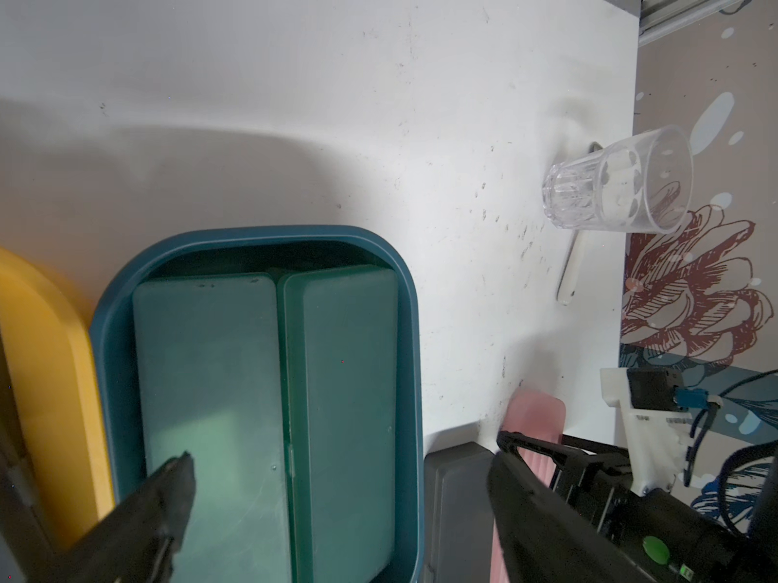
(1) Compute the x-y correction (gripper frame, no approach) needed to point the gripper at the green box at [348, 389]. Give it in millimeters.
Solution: 4 mm right, 43 mm down.
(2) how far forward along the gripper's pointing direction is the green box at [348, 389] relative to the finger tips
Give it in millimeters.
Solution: Around 76 mm.
